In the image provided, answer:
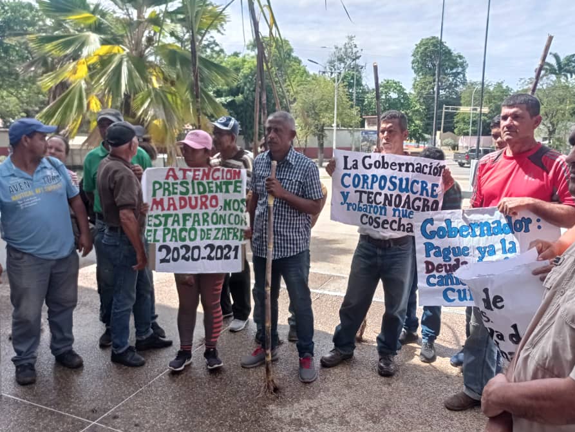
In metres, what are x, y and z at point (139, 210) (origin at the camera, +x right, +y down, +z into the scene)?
(-1.13, -0.04, 3.50)

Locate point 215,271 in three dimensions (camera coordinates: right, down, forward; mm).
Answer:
(-544, 420, 3462)

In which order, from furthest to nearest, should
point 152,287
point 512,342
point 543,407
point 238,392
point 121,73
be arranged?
point 121,73 > point 152,287 > point 238,392 > point 512,342 > point 543,407

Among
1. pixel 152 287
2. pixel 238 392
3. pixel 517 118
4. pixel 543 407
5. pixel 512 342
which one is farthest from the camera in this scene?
pixel 152 287

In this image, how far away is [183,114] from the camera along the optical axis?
9060 mm

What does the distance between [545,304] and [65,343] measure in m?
3.47

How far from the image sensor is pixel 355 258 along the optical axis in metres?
3.63

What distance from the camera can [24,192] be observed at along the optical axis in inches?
128

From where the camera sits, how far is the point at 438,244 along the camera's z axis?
126 inches

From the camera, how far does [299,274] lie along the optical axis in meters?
3.40

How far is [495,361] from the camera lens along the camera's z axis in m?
3.04

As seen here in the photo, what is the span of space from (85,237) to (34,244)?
45 centimetres

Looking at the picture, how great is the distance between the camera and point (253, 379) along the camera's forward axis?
3.43 m

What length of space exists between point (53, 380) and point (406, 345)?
9.48 ft

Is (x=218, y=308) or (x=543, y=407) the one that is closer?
(x=543, y=407)

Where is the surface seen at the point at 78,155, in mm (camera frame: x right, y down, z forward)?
(-9732, -2832, 21400)

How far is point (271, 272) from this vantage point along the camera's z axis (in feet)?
11.3

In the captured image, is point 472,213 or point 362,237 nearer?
point 472,213

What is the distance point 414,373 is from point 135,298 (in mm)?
2333

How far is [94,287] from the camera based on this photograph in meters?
5.52

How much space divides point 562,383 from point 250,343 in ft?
10.4

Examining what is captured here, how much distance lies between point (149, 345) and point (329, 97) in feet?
111

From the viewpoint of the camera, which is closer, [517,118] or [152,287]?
[517,118]
